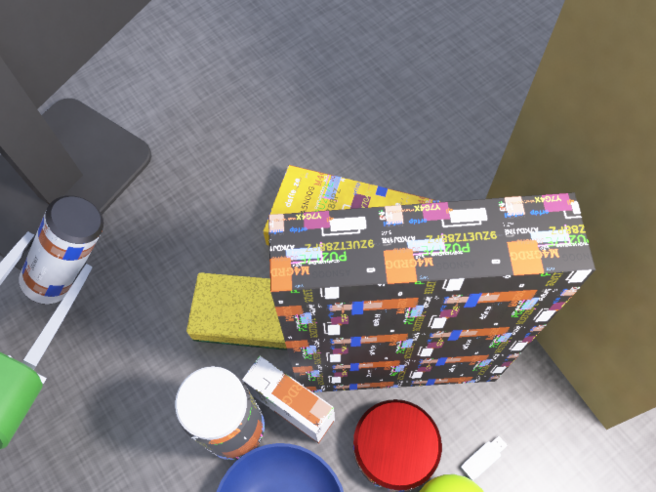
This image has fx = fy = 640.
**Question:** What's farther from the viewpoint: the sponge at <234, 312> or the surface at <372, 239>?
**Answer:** Farther: the sponge at <234, 312>

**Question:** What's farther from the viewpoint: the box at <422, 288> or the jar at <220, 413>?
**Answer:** Farther: the jar

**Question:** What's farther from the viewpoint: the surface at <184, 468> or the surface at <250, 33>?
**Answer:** Farther: the surface at <250, 33>

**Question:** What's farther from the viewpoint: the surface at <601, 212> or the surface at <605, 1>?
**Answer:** Farther: the surface at <601, 212>

